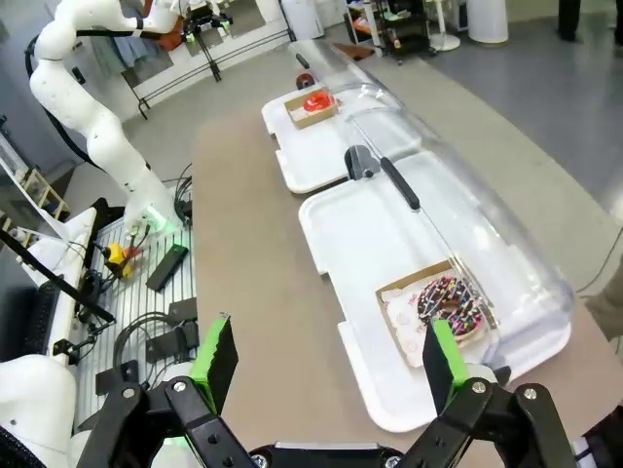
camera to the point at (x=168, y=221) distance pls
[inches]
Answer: 41.2in.
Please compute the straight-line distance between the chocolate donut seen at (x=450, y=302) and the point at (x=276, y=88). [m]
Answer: 2.903m.
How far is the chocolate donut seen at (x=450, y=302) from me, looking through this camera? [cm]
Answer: 45.7cm.
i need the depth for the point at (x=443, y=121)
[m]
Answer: 2.087m.
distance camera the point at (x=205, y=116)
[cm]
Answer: 301.4cm.
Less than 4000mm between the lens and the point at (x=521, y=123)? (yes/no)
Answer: Yes.
